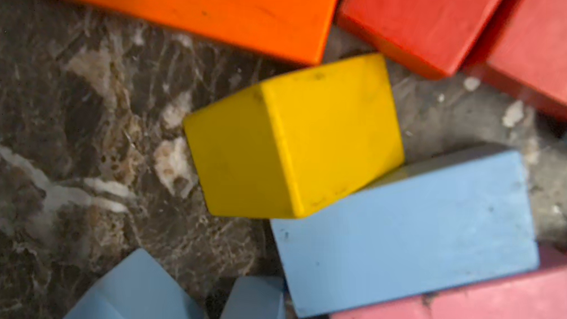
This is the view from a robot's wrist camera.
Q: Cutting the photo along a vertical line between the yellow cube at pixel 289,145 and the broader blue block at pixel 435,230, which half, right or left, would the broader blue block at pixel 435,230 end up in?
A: Right
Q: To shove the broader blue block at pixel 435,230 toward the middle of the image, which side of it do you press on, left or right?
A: Right
